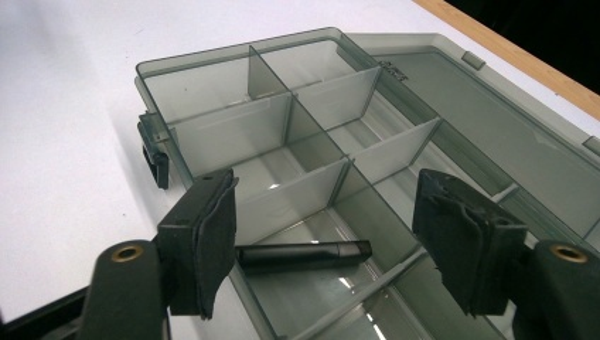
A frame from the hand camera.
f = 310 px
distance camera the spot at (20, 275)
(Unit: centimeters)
approx. 12.7 centimeters
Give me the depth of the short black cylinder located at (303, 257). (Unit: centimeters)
approx. 13.4 centimeters
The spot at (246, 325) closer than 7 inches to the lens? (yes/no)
yes
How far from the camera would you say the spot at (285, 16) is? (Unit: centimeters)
approx. 29.5 centimeters
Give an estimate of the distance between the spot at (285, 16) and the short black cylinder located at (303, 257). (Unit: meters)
approx. 0.246 meters
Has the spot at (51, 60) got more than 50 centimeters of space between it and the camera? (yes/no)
no
